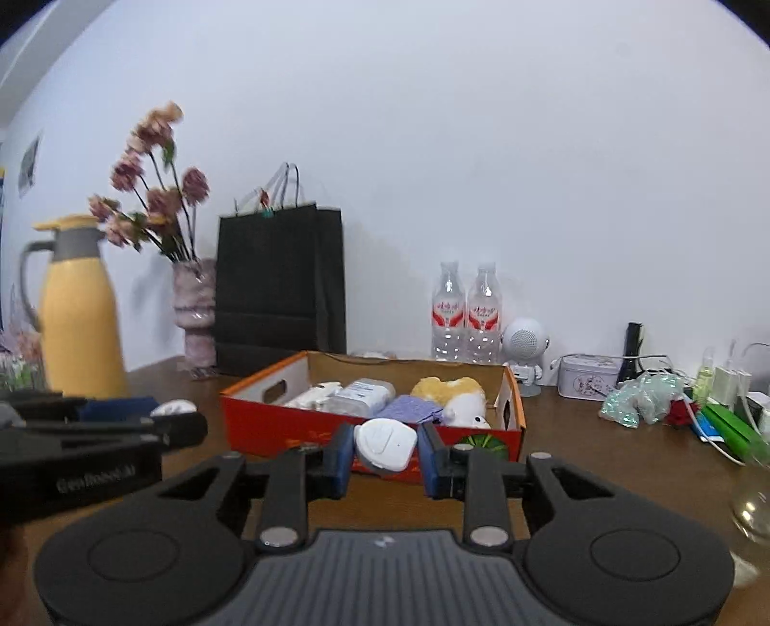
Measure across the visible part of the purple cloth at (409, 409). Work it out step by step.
True size ≈ 7.4 cm
Opposite edges: (385, 405), (443, 416)
Size in pixels = √((443 − 385)² + (416 − 405)²) = 59 px
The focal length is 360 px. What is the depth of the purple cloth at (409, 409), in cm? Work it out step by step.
Depth = focal length × true size / size in pixels = 360 × 7.4 / 59 = 45.2 cm
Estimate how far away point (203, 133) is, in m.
0.73
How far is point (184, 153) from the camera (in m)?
0.75
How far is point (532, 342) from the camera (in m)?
0.57
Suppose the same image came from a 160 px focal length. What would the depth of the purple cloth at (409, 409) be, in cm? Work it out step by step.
Depth = focal length × true size / size in pixels = 160 × 7.4 / 59 = 20.1 cm
